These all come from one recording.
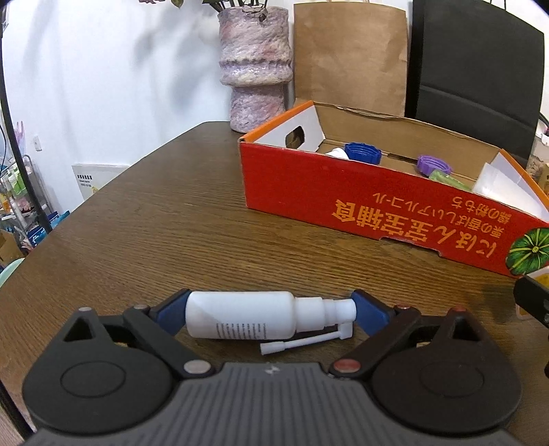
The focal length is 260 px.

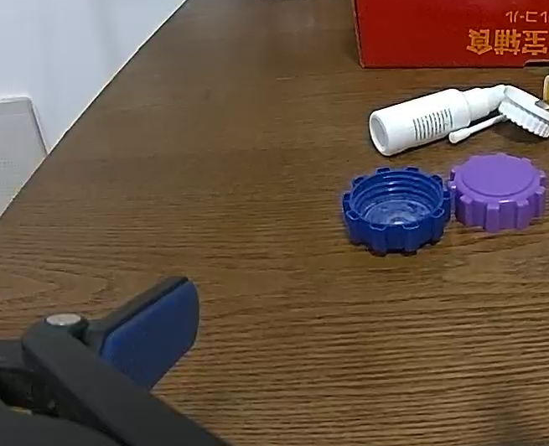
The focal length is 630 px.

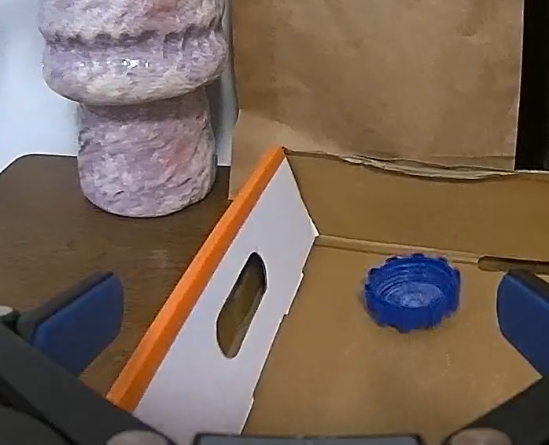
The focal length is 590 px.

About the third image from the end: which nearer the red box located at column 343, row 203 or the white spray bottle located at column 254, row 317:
The white spray bottle
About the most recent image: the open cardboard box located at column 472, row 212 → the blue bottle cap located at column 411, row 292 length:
74 millimeters
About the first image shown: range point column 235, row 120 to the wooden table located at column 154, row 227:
298 millimeters
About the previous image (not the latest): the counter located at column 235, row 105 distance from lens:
480 millimeters
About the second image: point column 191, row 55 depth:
589 millimeters
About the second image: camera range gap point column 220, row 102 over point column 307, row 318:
204 millimeters
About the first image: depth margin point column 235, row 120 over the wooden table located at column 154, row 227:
212 millimeters
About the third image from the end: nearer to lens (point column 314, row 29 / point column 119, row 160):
Point column 314, row 29
